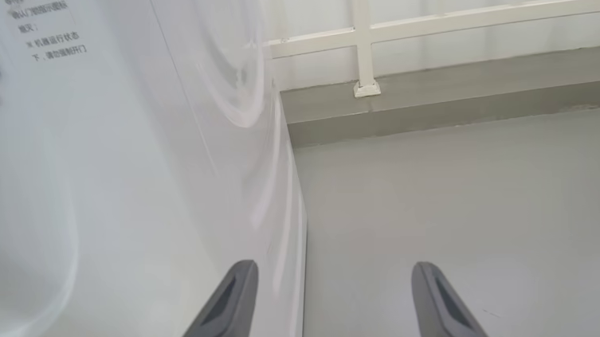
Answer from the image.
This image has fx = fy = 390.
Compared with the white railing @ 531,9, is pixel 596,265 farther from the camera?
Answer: no
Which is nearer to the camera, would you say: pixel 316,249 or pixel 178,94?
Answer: pixel 178,94
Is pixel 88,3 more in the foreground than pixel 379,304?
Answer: yes
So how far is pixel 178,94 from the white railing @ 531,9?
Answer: roughly 947 millimeters
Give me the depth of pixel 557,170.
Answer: roughly 745 millimeters
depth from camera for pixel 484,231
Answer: roughly 646 millimeters
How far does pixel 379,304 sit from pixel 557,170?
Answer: roughly 474 millimeters
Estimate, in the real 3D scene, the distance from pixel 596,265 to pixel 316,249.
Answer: roughly 434 millimeters
